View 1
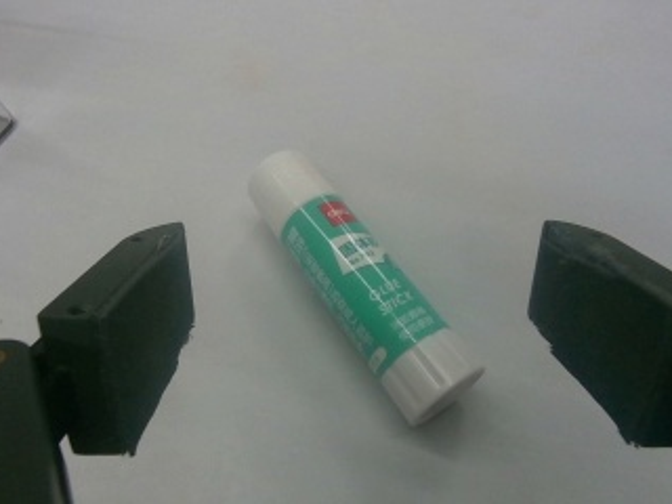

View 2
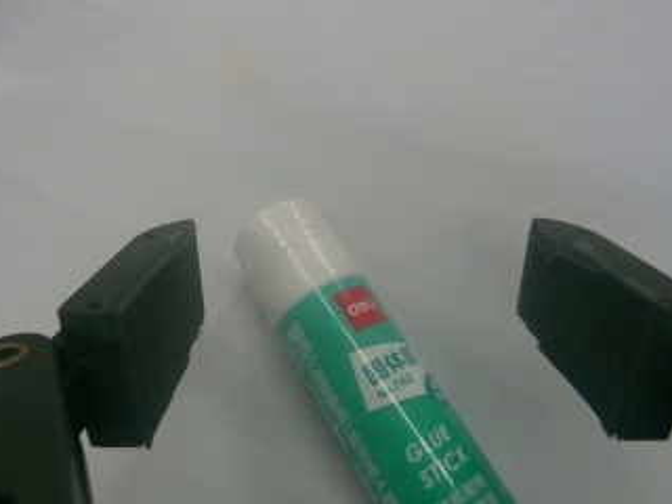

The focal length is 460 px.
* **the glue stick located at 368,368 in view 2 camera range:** 3.7 inches
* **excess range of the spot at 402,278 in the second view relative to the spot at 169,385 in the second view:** 2.1 inches
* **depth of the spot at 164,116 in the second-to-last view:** 8.3 inches
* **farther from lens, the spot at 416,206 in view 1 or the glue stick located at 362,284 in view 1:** the spot at 416,206 in view 1
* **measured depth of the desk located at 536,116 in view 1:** 7.6 inches
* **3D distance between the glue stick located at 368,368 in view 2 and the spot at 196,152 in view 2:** 3.9 inches
